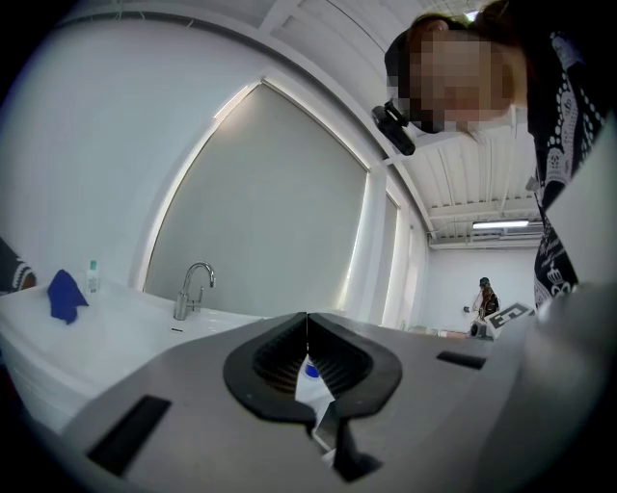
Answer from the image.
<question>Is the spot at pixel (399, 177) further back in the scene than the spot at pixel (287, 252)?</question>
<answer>Yes</answer>
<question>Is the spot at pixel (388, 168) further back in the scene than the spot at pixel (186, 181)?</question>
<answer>Yes</answer>
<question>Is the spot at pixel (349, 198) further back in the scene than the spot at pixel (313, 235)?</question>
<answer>Yes</answer>
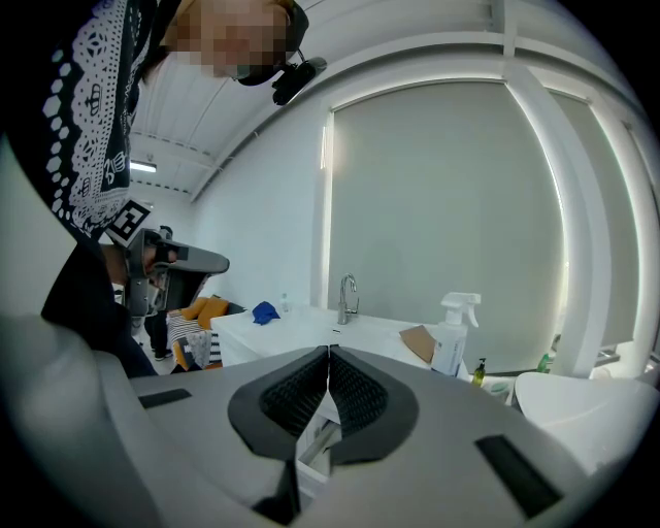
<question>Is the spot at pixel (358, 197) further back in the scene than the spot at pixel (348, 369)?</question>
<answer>Yes</answer>
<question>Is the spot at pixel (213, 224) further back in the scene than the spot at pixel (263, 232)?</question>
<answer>Yes</answer>
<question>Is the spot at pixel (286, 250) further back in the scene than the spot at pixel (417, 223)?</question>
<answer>Yes</answer>
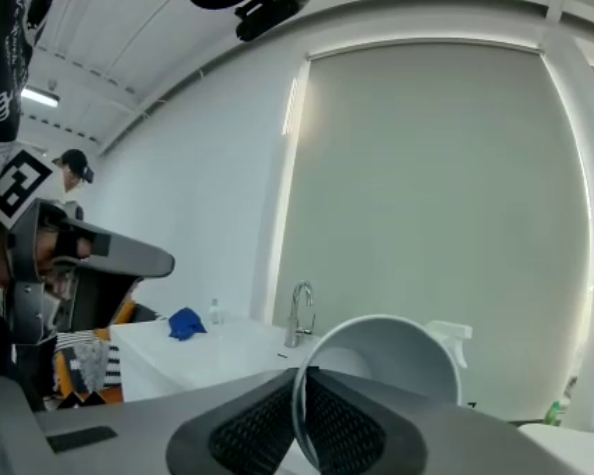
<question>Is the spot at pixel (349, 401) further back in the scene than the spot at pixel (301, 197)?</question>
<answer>No</answer>
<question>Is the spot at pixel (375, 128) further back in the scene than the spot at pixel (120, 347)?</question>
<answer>Yes</answer>
